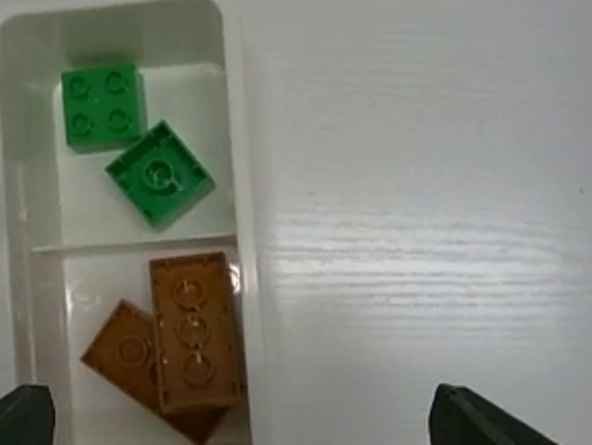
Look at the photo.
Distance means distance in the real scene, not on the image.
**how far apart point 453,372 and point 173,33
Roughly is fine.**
18 cm

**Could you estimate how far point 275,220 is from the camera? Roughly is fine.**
35 cm

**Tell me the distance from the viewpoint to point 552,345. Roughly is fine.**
34 cm

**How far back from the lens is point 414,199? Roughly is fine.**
35 cm

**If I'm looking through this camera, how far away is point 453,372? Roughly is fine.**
34 cm

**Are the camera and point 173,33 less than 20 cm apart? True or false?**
false

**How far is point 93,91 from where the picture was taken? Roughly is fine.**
34 cm

